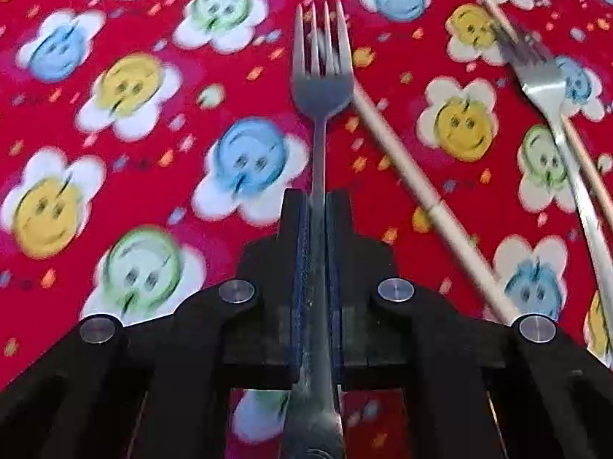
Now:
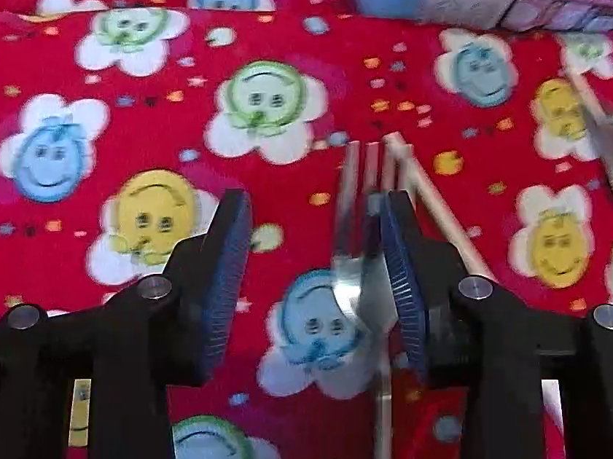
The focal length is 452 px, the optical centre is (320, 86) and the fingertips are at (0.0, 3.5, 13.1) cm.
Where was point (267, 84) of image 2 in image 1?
[223, 0]
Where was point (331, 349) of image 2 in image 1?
[255, 180]
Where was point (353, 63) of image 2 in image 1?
out of view
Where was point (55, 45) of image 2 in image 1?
out of view
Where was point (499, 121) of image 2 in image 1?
[412, 31]
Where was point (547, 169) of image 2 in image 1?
[456, 67]
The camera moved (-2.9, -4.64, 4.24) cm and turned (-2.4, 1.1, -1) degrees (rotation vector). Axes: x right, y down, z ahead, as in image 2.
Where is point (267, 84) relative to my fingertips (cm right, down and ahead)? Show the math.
Same point in image 1: (223, 0)
Lens distortion: small
Corrected for the turn = (223, 0) rotated by (2.4, -1.1, 1) degrees = (215, -22)
Disparity in y = -22 - 84 = -106 px
Pixels from centre = -22 - 86 = -108 px
Depth = (focal length × move down - pixels from centre × move ahead) / disparity = (452 × (-4.64) - (-108) × 4.24) / (-106) = (-2097.28 - (-457.92)) / (-106) = -1639.36 / (-106) = 15.5 cm
Right of the camera = (x - centre x) × depth / focal length = (267 - 320) × 15.5 / 452 = -1.8 cm
Down from the camera = (y - centre y) × depth / focal length = (84 - 86) × 15.5 / 452 = -0.1 cm
Offset = (right, down, depth) - fingertips = (-1.8, -0.1, 15.5) - (0.0, 3.5, 13.1) = (-1.8, -3.6, 2.4) cm
Between the fingers? no
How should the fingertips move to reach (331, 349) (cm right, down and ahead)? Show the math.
Same point in image 1: (255, 180)
Lens distortion: too large to triangulate
Depth by eye ≈ 10.9 cm
Right of the camera ≈ 0.3 cm
Down from the camera ≈ 7.2 cm
Offset = (right, down, depth) - fingertips = (0.3, 7.2, 10.9) - (0.0, 3.5, 13.1) = (0.3, 3.7, -2.2) cm
Between the fingers? no
